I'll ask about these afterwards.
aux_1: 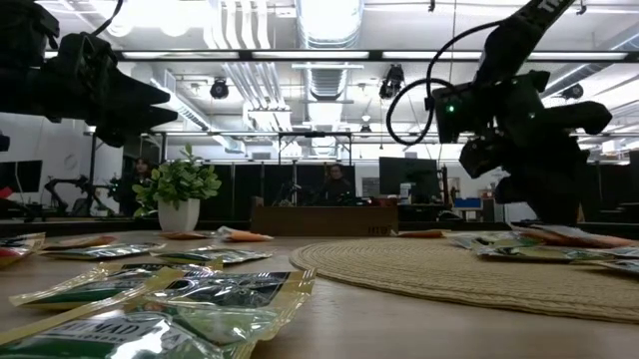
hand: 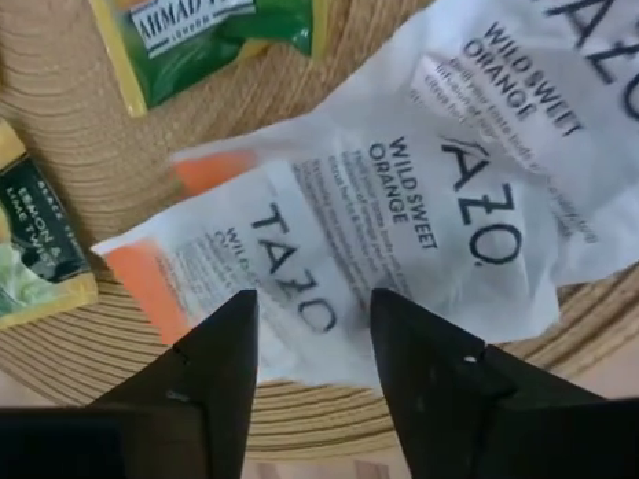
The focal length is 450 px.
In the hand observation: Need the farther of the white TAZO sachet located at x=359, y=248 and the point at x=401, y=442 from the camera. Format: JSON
{"value": "white TAZO sachet located at x=359, y=248"}

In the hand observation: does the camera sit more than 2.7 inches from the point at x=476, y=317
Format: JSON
{"value": true}

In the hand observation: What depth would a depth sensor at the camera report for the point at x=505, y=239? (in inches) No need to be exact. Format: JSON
{"value_in": 4}

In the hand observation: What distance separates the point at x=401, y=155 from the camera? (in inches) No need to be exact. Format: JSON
{"value_in": 4}

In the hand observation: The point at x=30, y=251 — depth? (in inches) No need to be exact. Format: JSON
{"value_in": 6}

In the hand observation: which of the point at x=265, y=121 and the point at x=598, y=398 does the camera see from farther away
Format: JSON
{"value": "point at x=265, y=121"}

